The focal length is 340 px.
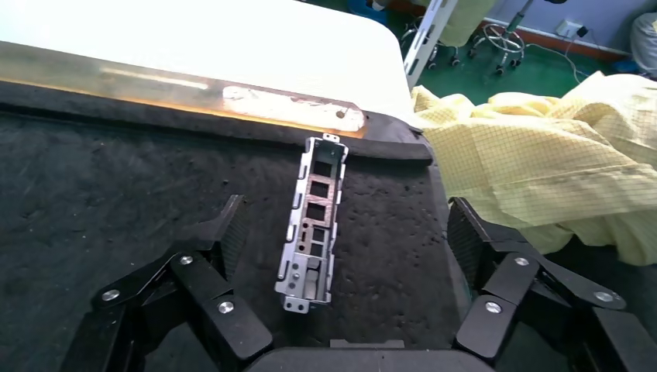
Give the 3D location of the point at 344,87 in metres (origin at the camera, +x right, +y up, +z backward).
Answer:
(0.015, 0.117, -0.383)

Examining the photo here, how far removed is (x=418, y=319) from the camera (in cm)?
23.4

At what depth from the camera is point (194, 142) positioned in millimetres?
268

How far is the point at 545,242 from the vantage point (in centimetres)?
36.8

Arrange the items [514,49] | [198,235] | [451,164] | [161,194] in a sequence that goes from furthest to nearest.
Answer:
[514,49] > [451,164] > [161,194] > [198,235]

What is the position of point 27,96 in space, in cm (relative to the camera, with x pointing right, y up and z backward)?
(-22.4, 6.9, -24.7)

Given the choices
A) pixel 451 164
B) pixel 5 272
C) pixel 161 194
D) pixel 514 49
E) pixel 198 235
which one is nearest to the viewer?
pixel 198 235

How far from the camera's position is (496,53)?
2439 mm

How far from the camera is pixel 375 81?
0.407 metres

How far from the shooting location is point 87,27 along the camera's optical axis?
32.8 cm

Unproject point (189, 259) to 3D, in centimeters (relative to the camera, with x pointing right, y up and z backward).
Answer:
(-4.3, -2.1, -10.3)

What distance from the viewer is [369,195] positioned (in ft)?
0.932

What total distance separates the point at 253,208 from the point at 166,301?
155mm

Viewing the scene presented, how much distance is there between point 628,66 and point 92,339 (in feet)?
11.935

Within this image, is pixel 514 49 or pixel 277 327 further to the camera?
pixel 514 49

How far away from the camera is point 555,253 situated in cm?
40.8

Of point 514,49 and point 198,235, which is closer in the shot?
point 198,235

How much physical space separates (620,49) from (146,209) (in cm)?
358.7

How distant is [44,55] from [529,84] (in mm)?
2670

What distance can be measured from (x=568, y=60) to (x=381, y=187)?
3.219 m

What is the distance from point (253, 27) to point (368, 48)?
150 mm

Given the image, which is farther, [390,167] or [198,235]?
[390,167]

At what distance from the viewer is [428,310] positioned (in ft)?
0.787
